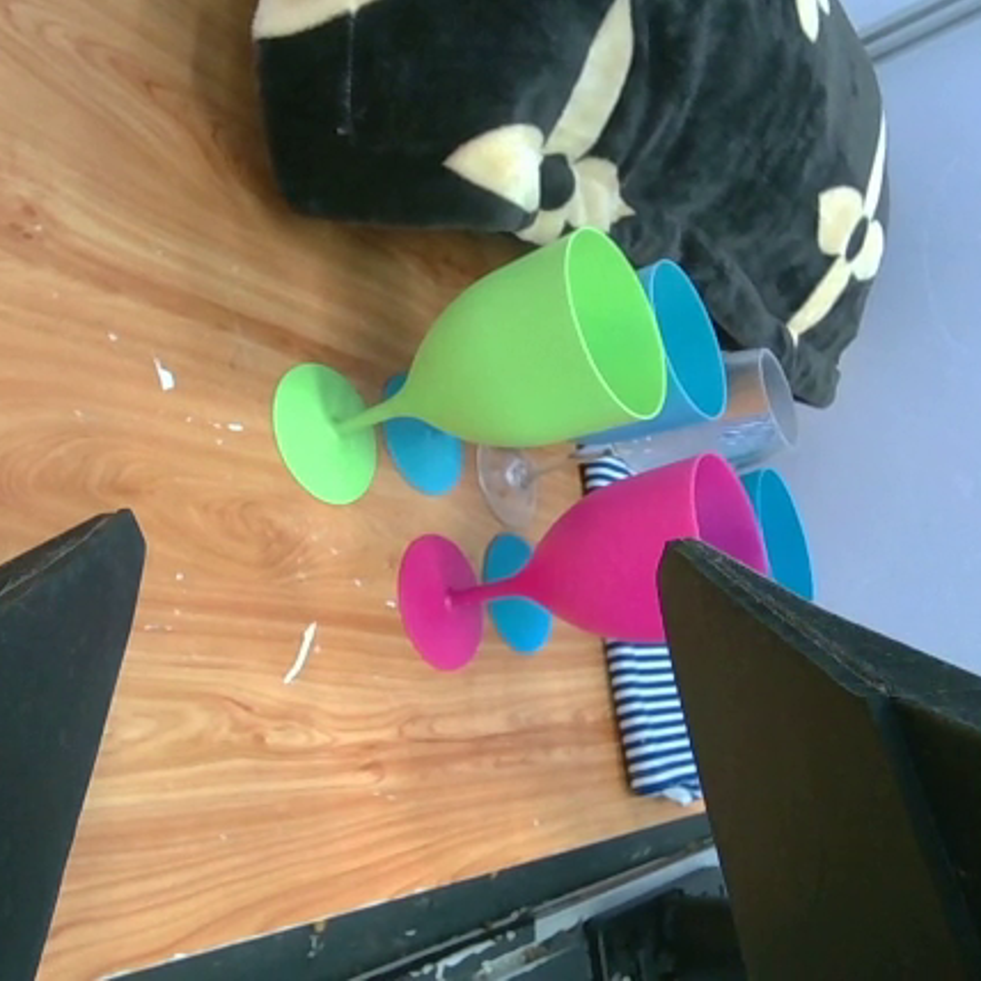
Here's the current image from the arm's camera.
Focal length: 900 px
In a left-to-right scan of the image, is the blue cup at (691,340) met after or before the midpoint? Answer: After
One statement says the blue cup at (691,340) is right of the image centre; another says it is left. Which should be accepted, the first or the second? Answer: The first
